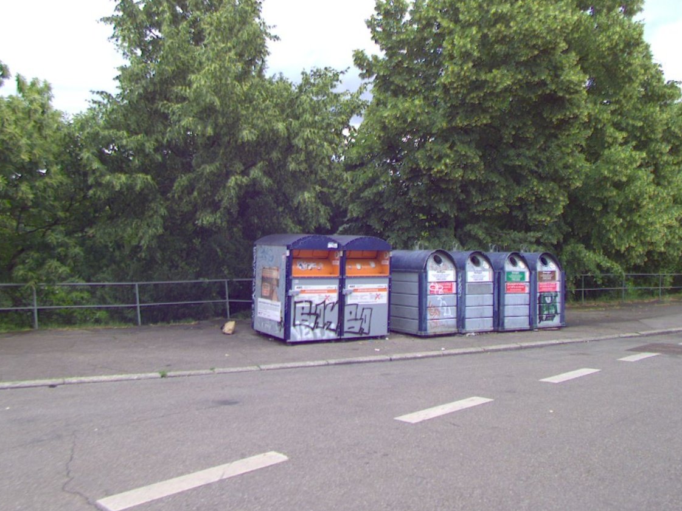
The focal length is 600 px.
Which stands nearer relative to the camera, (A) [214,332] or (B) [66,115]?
(A) [214,332]

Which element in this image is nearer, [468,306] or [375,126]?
[468,306]

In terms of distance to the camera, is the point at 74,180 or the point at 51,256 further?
the point at 74,180

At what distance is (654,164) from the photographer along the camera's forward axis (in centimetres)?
2165

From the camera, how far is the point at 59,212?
1405cm

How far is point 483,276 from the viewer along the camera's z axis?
12974mm

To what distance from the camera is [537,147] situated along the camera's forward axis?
17058 mm

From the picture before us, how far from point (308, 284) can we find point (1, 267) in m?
8.39

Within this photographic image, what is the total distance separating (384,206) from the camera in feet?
58.1

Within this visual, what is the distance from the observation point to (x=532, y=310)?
1375 centimetres

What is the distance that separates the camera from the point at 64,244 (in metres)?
11.6

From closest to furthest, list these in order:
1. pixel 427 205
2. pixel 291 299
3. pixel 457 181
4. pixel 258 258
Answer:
1. pixel 291 299
2. pixel 258 258
3. pixel 457 181
4. pixel 427 205

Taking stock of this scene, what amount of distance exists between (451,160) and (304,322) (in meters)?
7.14

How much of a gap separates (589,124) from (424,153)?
281 inches

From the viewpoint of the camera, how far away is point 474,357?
10.6 metres

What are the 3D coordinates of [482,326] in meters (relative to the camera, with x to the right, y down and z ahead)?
(2.90, 1.42, 12.99)

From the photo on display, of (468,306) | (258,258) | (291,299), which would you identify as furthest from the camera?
(468,306)

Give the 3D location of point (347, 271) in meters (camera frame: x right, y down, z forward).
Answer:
(0.10, 0.30, 11.57)

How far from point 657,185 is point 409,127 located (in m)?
7.77

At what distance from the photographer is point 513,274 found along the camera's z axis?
1348cm

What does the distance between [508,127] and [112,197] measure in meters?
10.5

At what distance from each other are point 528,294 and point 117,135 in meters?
9.34

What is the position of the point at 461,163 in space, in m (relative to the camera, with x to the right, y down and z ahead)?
(3.13, -2.33, 16.45)
